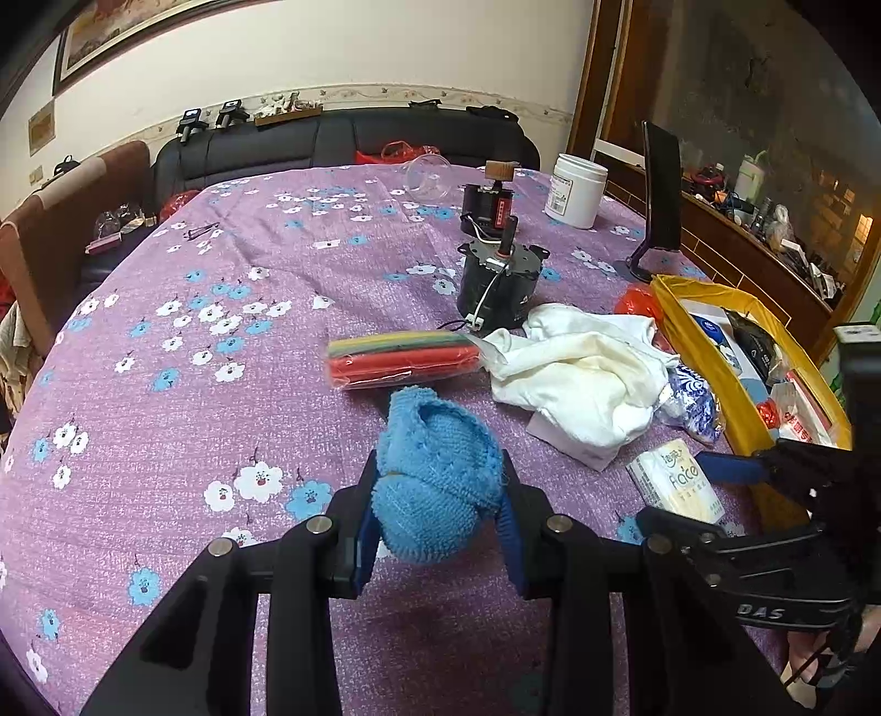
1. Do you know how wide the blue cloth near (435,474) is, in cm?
3.6
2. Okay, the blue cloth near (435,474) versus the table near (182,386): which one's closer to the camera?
blue cloth
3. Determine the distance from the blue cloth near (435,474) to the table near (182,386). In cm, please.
19.6
